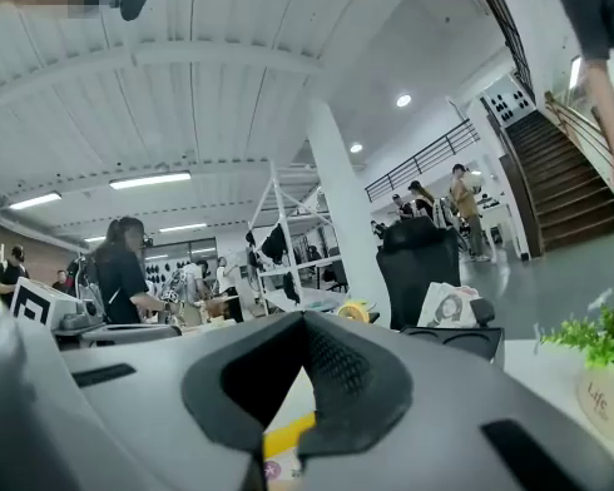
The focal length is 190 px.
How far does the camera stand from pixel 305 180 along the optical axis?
6.216 ft

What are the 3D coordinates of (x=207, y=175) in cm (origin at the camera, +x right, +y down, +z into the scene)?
(-165.8, -111.8, 277.9)

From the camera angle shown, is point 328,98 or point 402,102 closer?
point 328,98

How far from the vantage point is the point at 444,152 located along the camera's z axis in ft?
16.262

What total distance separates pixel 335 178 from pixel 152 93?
2061mm

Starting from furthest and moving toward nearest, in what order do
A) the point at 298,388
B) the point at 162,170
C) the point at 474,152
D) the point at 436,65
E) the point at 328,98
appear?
the point at 474,152 > the point at 436,65 > the point at 162,170 > the point at 328,98 > the point at 298,388

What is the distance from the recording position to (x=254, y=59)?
109.8 cm

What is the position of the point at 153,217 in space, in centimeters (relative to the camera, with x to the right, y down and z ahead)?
(-386.6, -61.0, 396.6)

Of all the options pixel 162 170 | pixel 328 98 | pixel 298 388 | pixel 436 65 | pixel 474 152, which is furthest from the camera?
pixel 474 152

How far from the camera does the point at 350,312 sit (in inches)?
17.29

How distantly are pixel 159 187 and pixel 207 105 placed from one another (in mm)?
2104

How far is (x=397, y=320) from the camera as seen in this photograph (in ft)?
3.616

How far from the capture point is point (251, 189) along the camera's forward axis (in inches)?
157.57

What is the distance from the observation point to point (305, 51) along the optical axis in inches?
49.09

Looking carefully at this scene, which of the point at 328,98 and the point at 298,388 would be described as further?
the point at 328,98

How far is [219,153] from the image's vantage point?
251.8 cm

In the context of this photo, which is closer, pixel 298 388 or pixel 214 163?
pixel 298 388

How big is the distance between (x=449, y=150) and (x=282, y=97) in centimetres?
595.2

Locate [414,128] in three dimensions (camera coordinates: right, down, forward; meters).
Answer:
(3.961, -4.189, 5.559)

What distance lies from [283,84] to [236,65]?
0.563 metres

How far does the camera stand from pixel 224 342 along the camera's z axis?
8.2 cm

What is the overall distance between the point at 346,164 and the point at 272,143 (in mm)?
1584

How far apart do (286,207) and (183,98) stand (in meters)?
1.851
